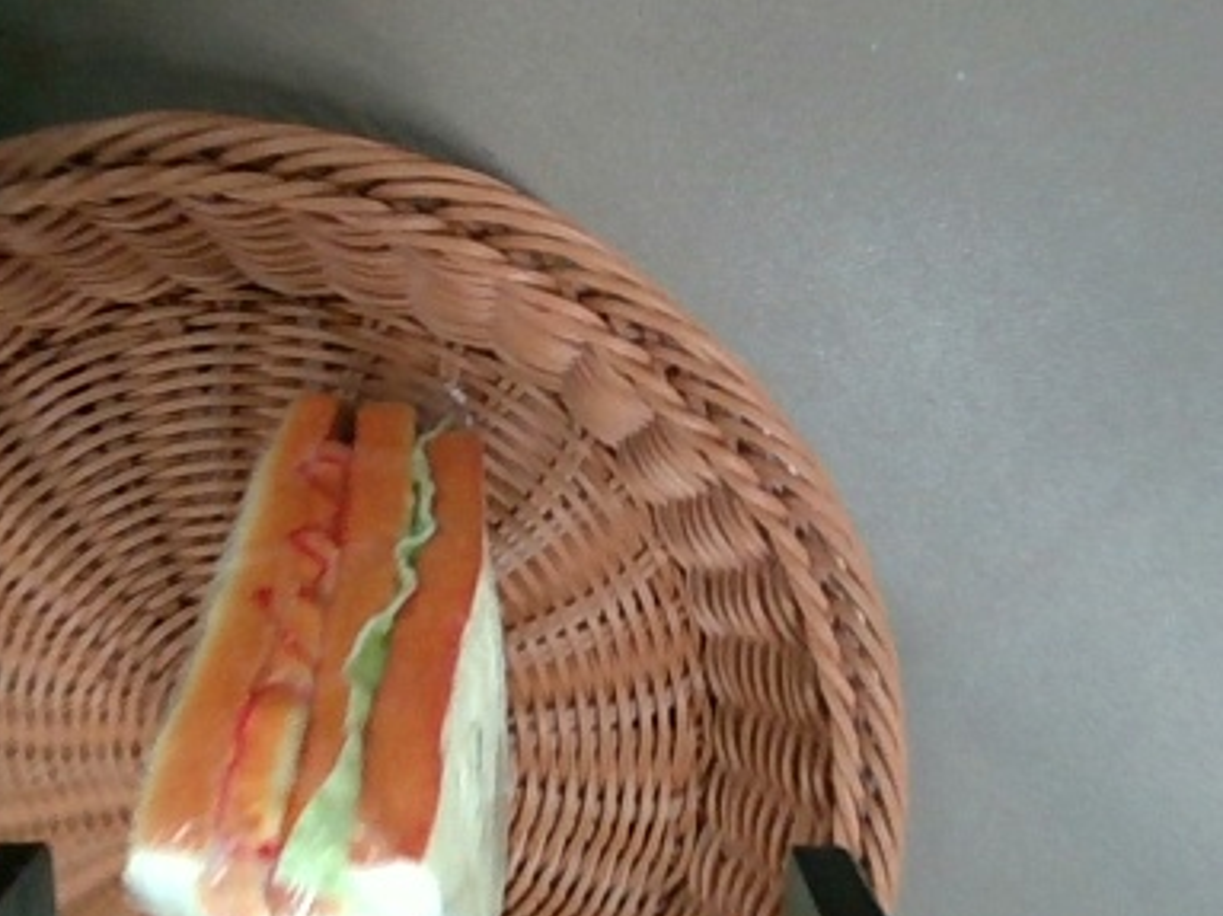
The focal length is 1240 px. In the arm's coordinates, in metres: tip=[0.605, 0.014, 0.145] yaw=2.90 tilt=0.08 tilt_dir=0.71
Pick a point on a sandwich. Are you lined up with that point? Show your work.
Sandwich: pixel (330, 700)
Where the gripper would land: (461, 717)
Gap right in the picture ≈ -0.021 m
Gap up in the picture ≈ 0.006 m
Picture right, in the arm's axes = (cos(yaw), sin(yaw)) = (cos(2.90), sin(2.90)) = (-0.971, 0.239)
Picture up, in the arm's axes = (-sin(yaw), cos(yaw)) = (-0.239, -0.971)
Move = gap right × picture right + gap up × picture up = -0.021 × (-0.971, 0.239) + 0.006 × (-0.239, -0.971) = (0.019, -0.011) m
Goal = tip + move = (0.605, 0.014) + (0.019, -0.011) = (0.624, 0.003) m
Length of the move = √(0.019² + (-0.011)²) = 0.022 m
Lined up (within 0.02 m)? 0.022 ≥ 0.02, so no
